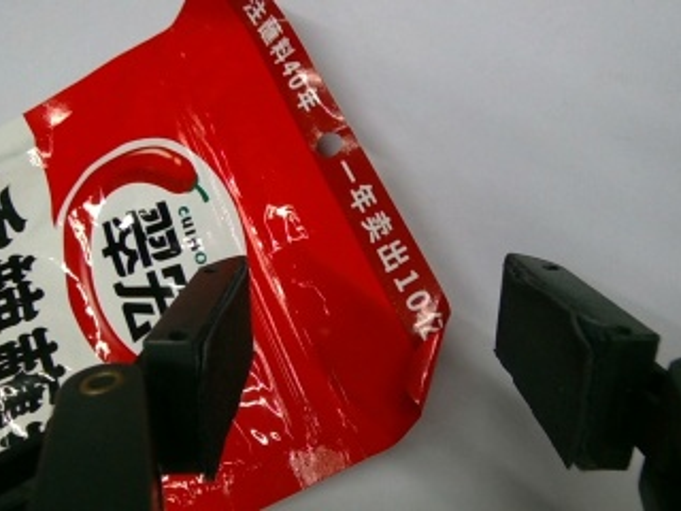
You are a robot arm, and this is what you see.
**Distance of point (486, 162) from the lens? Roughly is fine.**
14 centimeters.

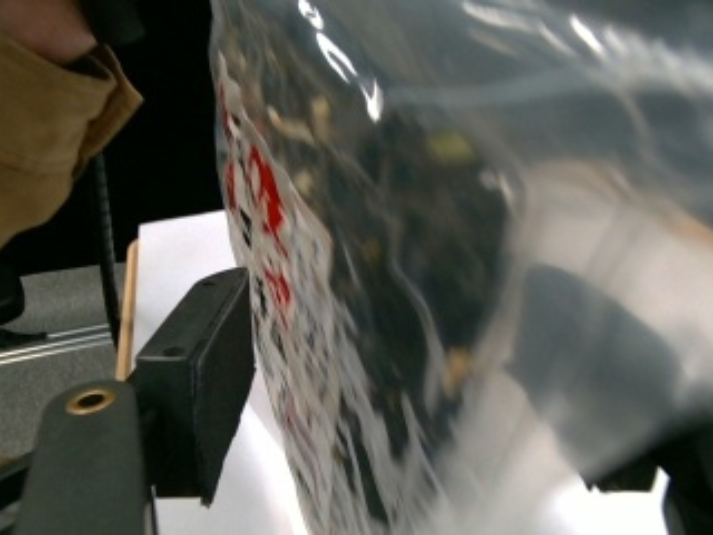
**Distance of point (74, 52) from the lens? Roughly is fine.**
19 centimeters.

